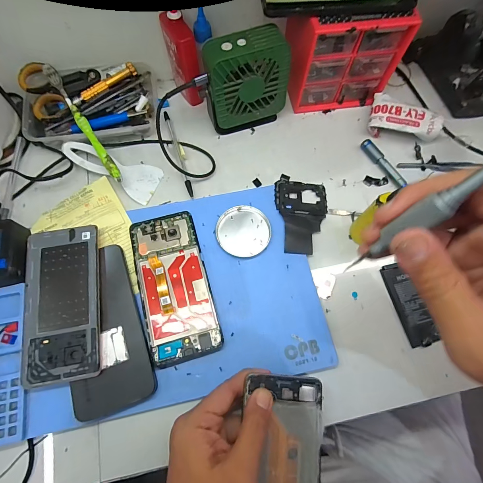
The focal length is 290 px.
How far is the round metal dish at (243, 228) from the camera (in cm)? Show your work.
Edges: (215, 232), (271, 232)
True size across the line of sight ≈ 6.8 cm
Apparent size = 271 - 215 = 56 px
Depth = focal length · true size / apparent size = 290 · 6.8 / 56 = 35.2 cm
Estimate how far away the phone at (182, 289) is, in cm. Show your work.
Edges: (155, 218), (191, 359)
True size across the line of sight ≈ 16.2 cm
Apparent size = √((191 - 155)² + (359 - 218)²) = 146 px
Depth = focal length · true size / apparent size = 290 · 16.2 / 146 = 32.2 cm
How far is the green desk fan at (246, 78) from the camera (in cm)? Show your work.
Edges: (246, 29), (246, 129)
True size across the line of sight ≈ 12.6 cm
Apparent size = 129 - 29 = 100 px
Depth = focal length · true size / apparent size = 290 · 12.6 / 100 = 36.5 cm
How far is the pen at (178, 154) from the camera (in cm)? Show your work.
Edges: (166, 111), (193, 198)
True size across the line of sight ≈ 12.2 cm
Apparent size = √((193 - 166)² + (198 - 111)²) = 91 px
Depth = focal length · true size / apparent size = 290 · 12.2 / 91 = 38.9 cm
